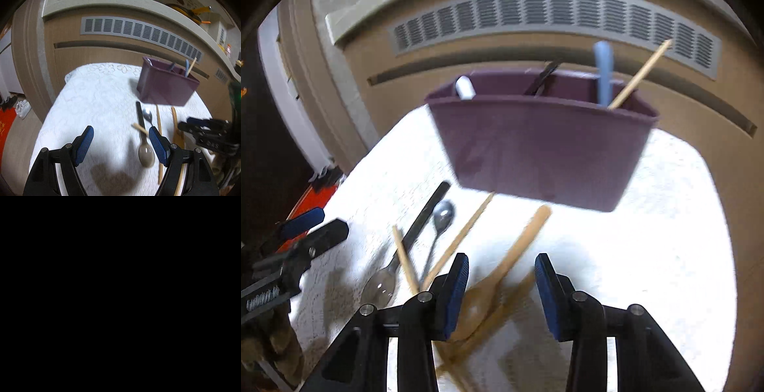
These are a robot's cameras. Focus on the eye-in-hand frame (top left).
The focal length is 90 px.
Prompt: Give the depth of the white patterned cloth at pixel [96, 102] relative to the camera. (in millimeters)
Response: 221 millimeters

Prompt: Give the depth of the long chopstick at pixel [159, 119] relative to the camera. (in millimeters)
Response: 212 millimeters

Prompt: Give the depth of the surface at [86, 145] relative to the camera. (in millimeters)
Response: 85 millimeters

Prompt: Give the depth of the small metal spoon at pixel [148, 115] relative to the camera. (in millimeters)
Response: 217 millimeters

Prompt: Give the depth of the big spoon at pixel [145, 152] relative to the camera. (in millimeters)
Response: 139 millimeters

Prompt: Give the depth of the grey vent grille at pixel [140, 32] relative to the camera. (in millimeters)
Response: 273 millimeters

